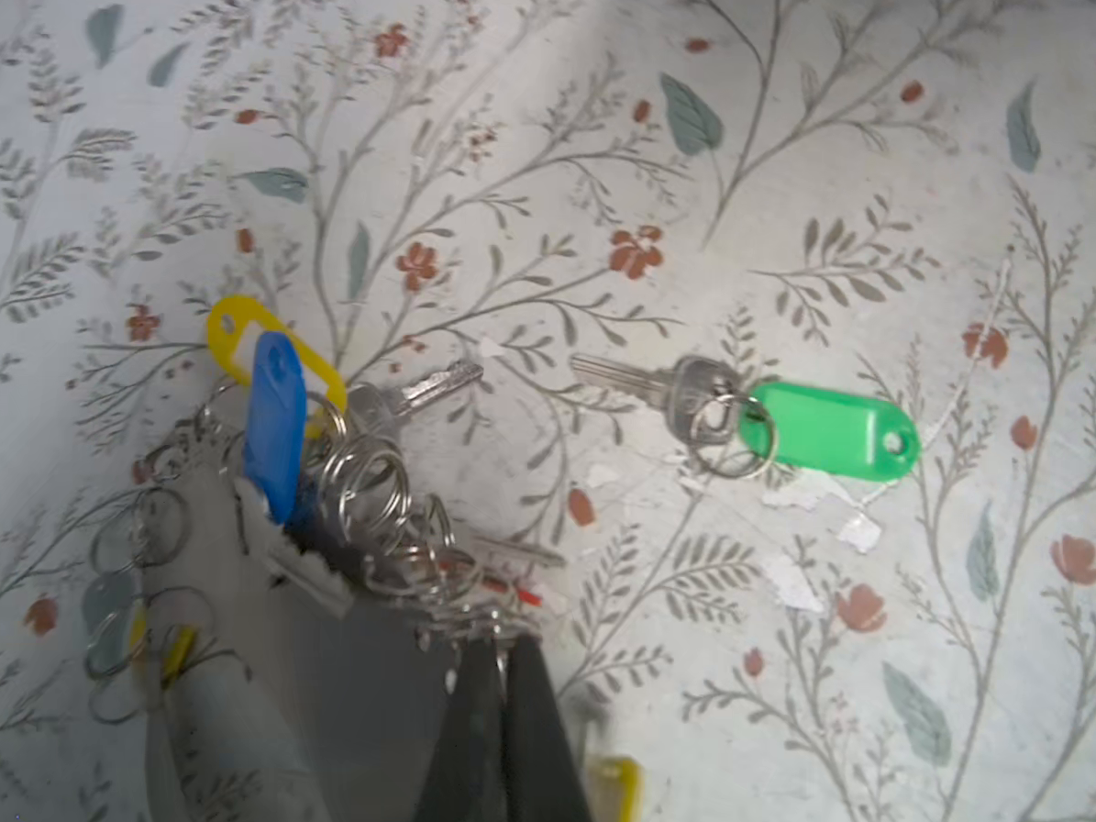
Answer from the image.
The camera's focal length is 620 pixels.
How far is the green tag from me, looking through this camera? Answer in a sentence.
The z-distance from the camera to the green tag is 17.9 centimetres.
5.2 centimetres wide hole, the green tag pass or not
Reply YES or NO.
YES
